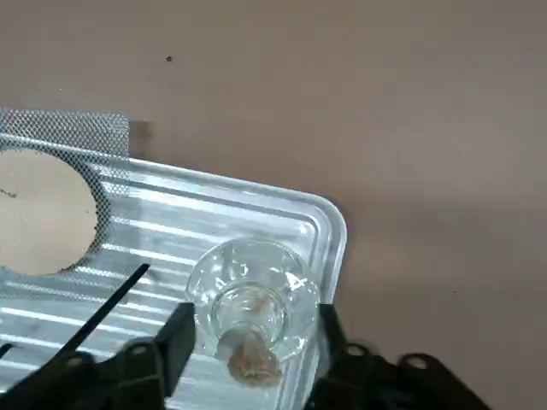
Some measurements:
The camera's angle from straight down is 7 deg.
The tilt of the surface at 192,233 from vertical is 89 deg.
